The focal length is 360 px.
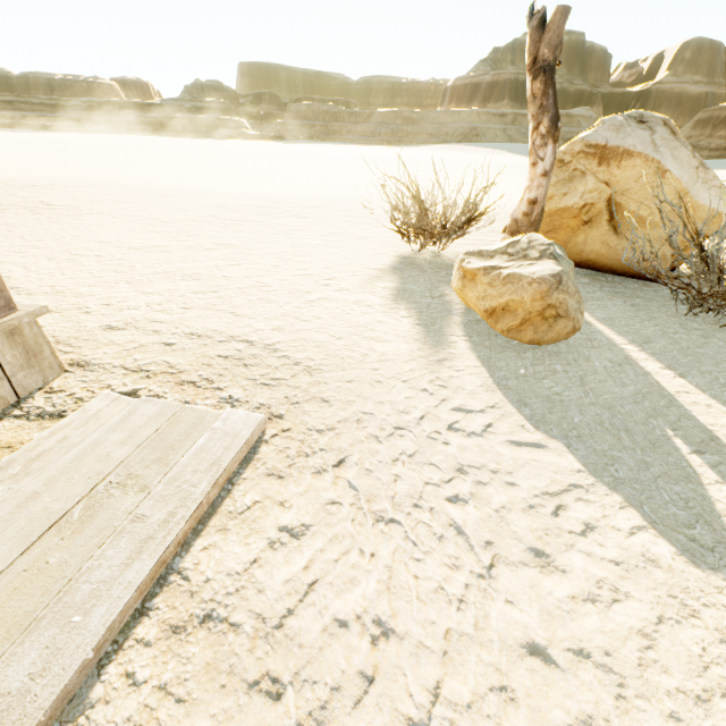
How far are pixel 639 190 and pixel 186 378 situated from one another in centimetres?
485

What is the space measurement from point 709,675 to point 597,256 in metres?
4.44

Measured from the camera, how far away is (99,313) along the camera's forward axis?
116 inches

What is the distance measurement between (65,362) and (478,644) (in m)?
2.69

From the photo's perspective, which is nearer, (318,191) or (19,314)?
(19,314)

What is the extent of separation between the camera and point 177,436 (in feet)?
5.66

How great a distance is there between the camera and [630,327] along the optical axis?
3117 mm

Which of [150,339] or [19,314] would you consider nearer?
[19,314]

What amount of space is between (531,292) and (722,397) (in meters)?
1.31

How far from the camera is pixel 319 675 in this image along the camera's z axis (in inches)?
39.8

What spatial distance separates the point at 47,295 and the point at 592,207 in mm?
5647

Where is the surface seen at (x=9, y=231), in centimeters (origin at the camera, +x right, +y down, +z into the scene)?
(-494, -183, 507)

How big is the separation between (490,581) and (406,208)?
3.90 meters

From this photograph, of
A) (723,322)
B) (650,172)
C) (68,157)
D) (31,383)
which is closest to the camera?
(31,383)

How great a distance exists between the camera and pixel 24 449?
1618mm

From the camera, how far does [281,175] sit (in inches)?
567

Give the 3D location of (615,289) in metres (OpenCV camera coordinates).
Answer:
(2.75, -0.80, 3.95)

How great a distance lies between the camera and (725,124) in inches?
2378

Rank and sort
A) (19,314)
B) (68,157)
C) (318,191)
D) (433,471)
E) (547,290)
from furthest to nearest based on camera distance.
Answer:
(68,157) > (318,191) > (547,290) > (19,314) > (433,471)

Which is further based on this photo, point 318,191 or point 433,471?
point 318,191

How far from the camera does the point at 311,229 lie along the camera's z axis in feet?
19.6

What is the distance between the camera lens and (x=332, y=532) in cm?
138

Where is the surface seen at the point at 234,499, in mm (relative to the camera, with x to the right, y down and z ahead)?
(-527, 560, 1486)
